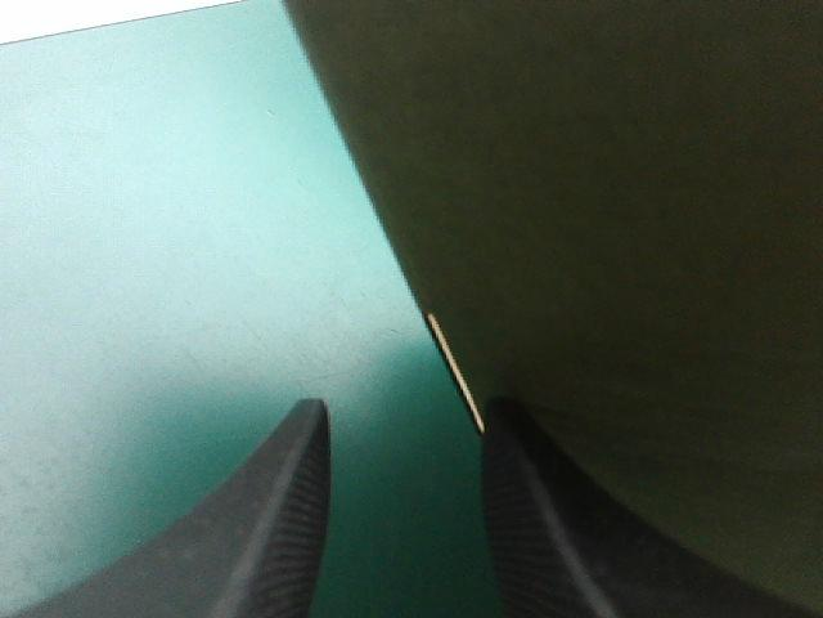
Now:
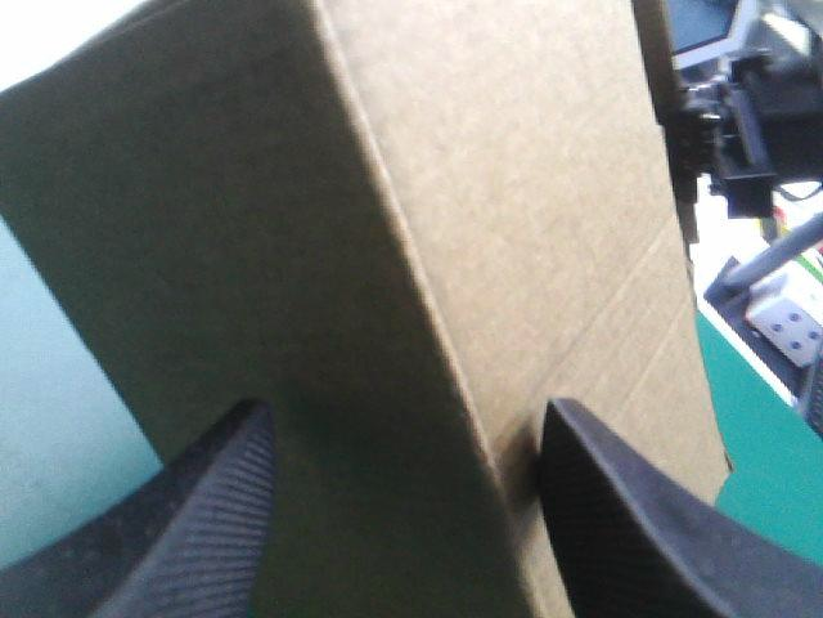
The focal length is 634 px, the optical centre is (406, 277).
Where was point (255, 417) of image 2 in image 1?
on the gripper
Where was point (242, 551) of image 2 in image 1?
on the gripper
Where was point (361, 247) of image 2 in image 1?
moved
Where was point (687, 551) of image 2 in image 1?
on the gripper
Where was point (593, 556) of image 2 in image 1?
on the gripper
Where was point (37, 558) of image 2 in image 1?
on the gripper
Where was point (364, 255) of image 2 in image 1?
moved
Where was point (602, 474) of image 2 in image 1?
on the gripper
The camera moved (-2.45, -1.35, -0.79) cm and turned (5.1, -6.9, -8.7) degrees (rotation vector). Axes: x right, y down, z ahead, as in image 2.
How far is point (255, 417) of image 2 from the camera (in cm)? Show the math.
In image 1: it moves with the camera, so can't triangulate
Depth: about 10.5 cm
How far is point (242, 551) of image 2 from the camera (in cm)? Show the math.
In image 1: it moves with the camera, so can't triangulate
Depth: about 10.0 cm
